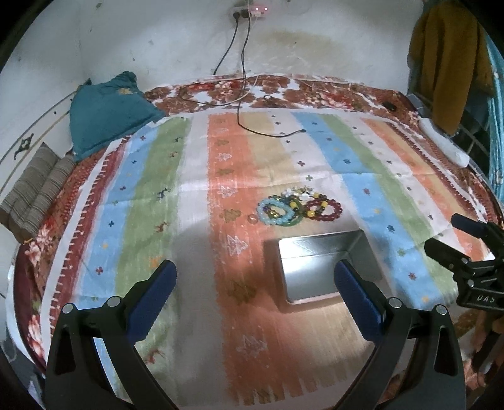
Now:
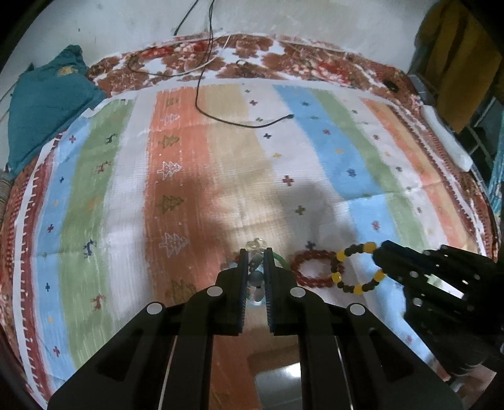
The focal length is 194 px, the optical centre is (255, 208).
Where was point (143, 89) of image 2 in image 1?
[196, 112]
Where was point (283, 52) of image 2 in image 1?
[298, 88]
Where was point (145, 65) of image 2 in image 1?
[194, 96]
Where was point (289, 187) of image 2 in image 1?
[302, 166]
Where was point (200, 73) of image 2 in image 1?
[238, 104]
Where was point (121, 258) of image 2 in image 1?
[188, 198]
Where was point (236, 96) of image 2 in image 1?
[265, 119]
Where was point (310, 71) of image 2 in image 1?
[320, 101]
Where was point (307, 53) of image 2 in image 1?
[317, 87]
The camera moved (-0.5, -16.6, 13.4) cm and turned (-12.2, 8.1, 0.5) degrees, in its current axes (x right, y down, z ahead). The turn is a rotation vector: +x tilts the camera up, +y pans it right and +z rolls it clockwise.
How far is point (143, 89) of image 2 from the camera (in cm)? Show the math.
In image 1: (196, 112)
Lens distortion: too large to triangulate
Depth ≈ 39.7 cm
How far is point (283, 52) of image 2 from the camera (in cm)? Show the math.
In image 1: (298, 88)
Lens distortion: too large to triangulate
Depth ≈ 55.9 cm
